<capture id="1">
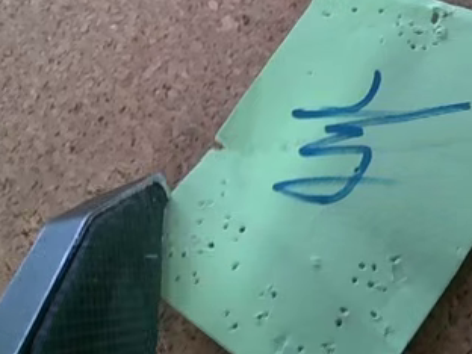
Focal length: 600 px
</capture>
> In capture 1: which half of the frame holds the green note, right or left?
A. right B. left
A
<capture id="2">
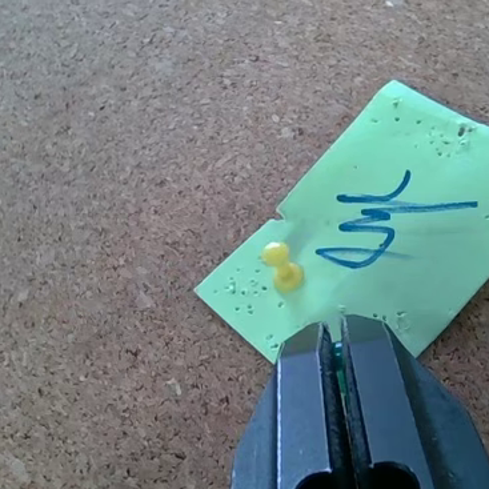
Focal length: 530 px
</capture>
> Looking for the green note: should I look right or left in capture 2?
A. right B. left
A
